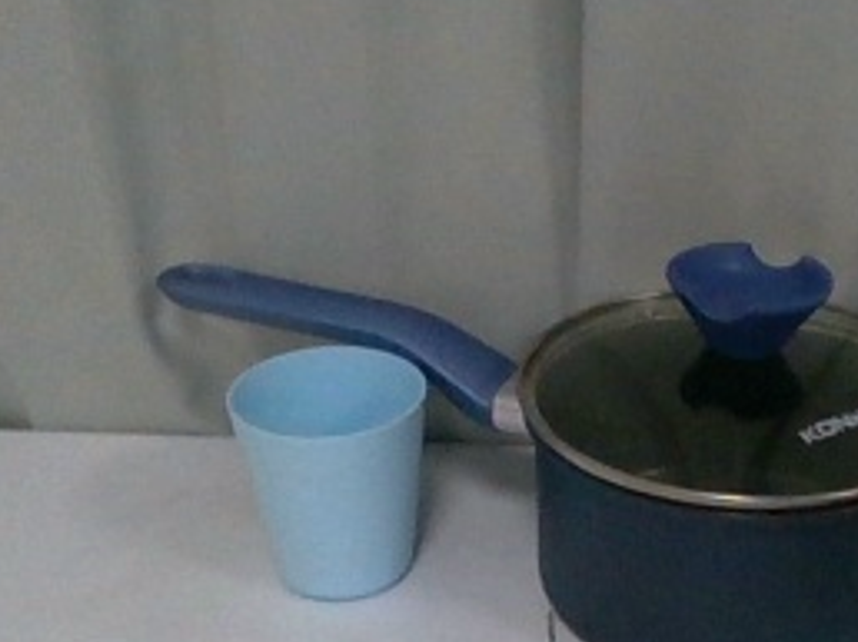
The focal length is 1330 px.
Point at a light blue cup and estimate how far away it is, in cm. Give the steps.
Location: (364, 537)
Edge pixels: (325, 347), (325, 597)
Size in the image = 597 − 347 = 250 px
Physical size ≈ 10.3 cm
Distance from the camera = focal length × physical size / size in the image = 1330 × 10.3 / 250 = 54.8 cm
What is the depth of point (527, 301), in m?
0.59
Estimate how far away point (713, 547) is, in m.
0.46
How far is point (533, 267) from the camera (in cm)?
58.5
